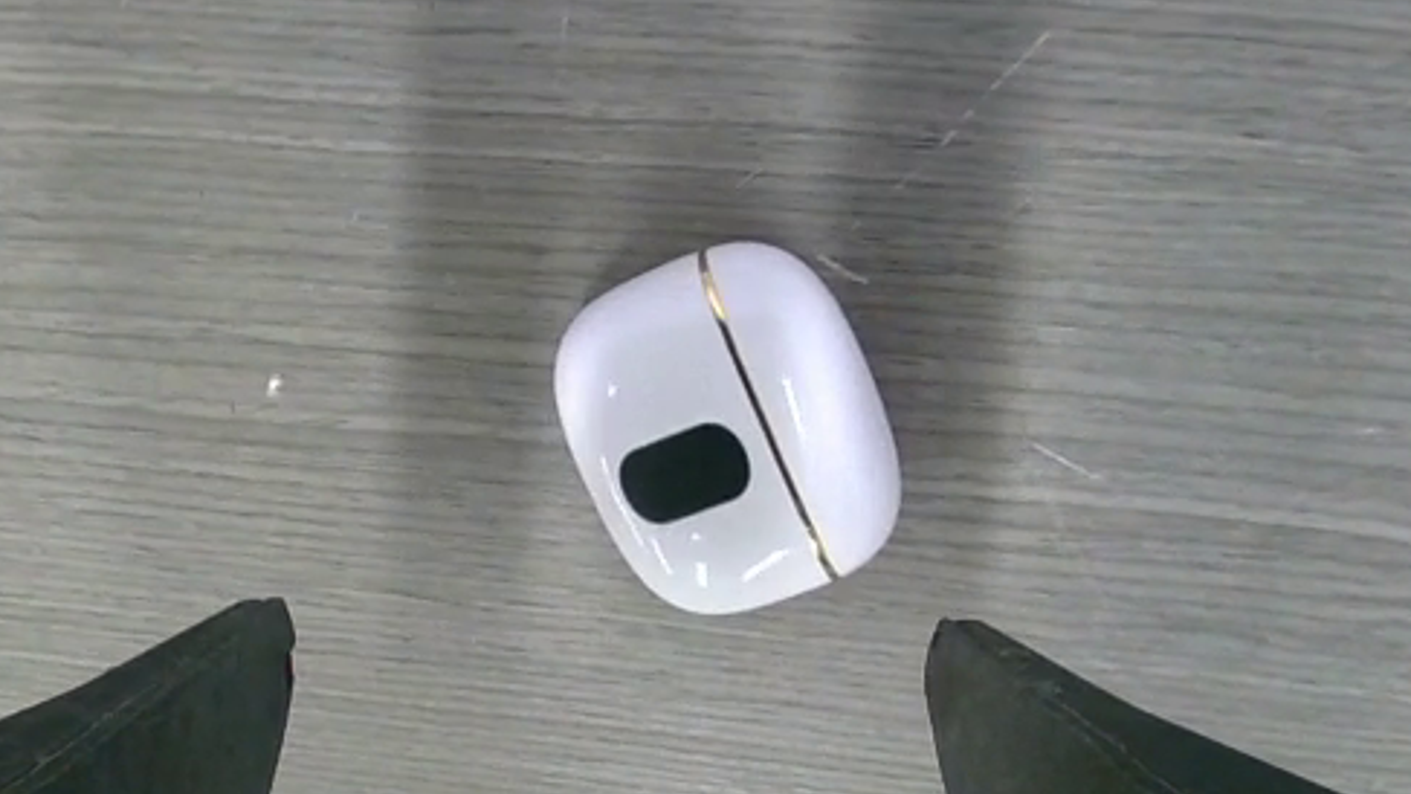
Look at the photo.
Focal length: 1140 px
0.08m wide hole, the cream charging case pass or not
Write 1 for yes and 0 for no.
Answer: 1
